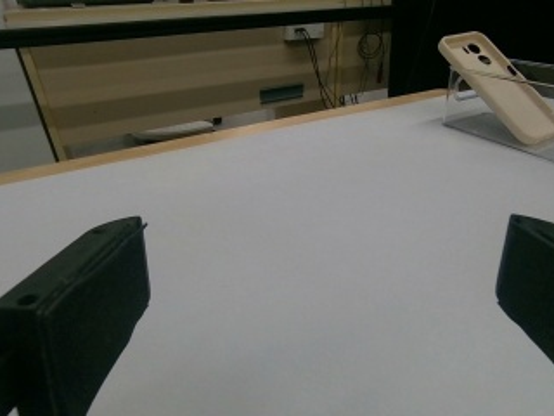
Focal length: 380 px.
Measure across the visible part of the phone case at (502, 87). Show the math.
Actual size ≈ 16.9 cm
Endpoints: (454, 35), (547, 137)
Size in the image = sqrt((547 - 454)^2 + (137 - 35)^2) = 138 px
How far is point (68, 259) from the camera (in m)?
0.071
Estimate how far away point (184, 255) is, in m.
0.265
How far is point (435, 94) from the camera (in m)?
0.688
